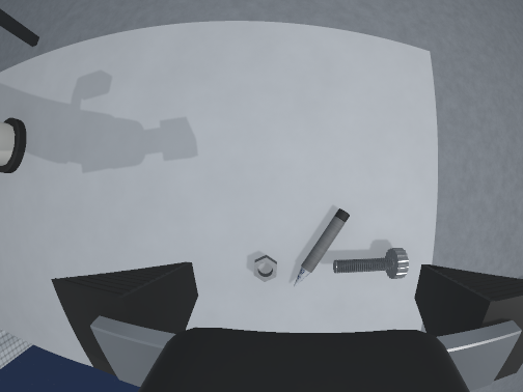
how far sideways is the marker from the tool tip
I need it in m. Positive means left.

-0.017

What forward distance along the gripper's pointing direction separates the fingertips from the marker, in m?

0.183

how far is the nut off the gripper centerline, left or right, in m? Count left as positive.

0.050

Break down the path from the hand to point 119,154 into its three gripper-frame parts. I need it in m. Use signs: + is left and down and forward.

[0.233, -0.049, 0.182]

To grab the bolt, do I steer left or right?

right

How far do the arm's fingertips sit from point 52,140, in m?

0.411

